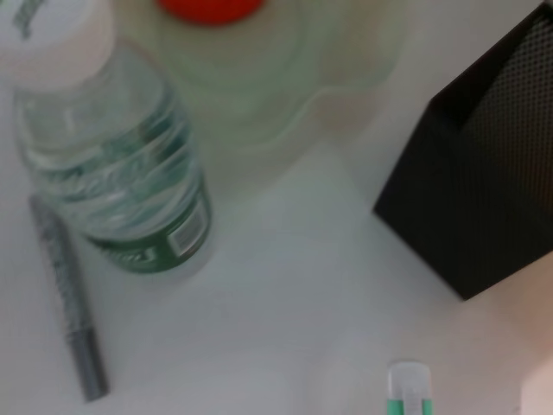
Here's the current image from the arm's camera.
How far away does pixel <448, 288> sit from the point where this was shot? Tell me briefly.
Its depth is about 0.278 m.
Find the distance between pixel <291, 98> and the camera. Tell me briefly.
I'd estimate 0.311 m.
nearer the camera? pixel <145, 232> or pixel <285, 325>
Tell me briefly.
Pixel <145, 232> is in front.
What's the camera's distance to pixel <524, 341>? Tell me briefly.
Approximately 0.272 m.
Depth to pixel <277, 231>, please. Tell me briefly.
Roughly 0.286 m from the viewpoint.
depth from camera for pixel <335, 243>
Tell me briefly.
Looks like 0.285 m.
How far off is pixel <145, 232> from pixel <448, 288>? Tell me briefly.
~0.164 m
